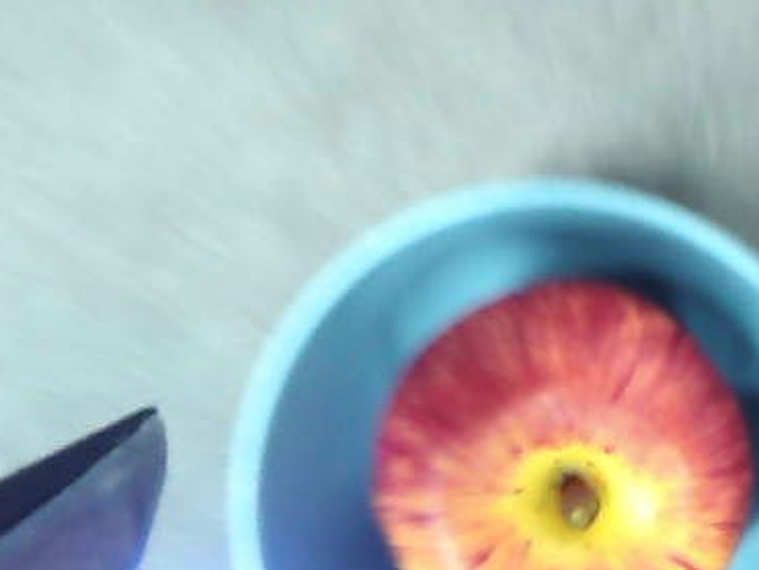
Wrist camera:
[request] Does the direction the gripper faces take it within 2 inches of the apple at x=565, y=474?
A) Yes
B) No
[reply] A
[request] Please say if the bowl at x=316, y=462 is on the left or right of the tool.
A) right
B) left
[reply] B
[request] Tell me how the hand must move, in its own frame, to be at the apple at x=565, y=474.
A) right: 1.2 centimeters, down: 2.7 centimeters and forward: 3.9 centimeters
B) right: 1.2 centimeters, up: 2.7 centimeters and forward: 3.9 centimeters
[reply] A
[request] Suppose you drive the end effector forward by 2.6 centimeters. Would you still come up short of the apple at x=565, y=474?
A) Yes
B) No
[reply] A
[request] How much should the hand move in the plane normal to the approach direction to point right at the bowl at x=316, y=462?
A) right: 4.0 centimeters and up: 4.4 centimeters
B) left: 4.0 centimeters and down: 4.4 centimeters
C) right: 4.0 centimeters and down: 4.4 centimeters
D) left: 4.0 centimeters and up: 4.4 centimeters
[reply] B
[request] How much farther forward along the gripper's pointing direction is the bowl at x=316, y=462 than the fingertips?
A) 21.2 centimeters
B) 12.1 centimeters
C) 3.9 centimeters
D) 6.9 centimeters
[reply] D
